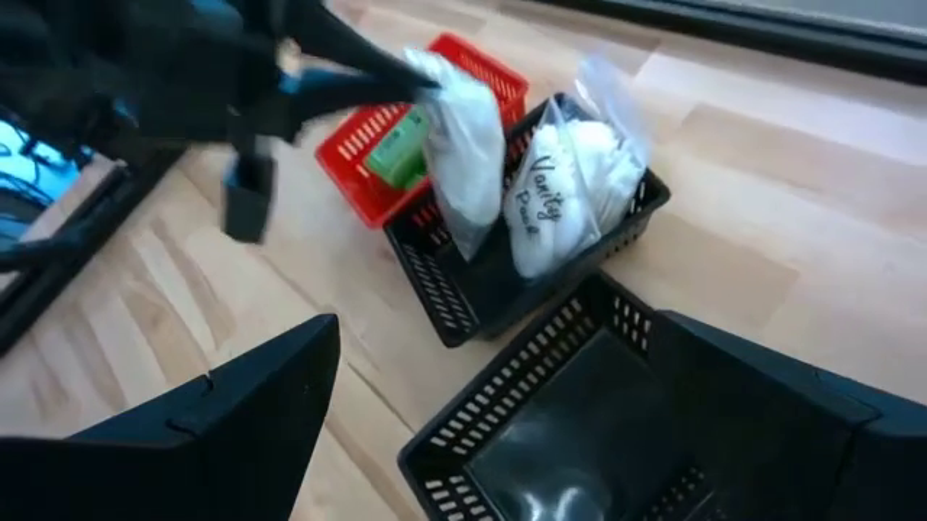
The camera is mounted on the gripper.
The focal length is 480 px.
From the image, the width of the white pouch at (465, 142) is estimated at 0.04 m.
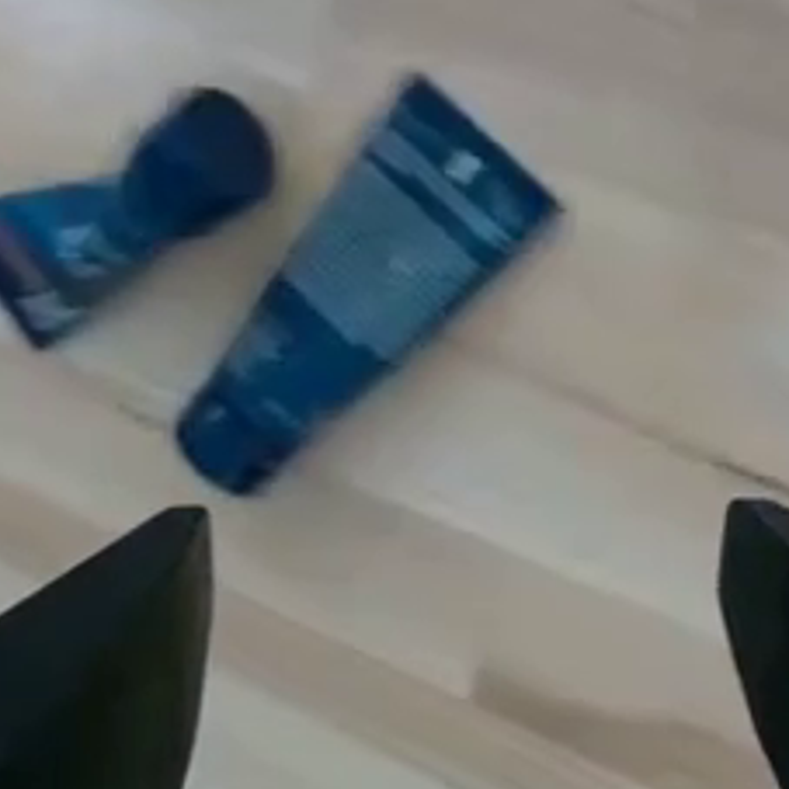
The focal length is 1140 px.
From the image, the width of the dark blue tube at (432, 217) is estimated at 0.04 m.
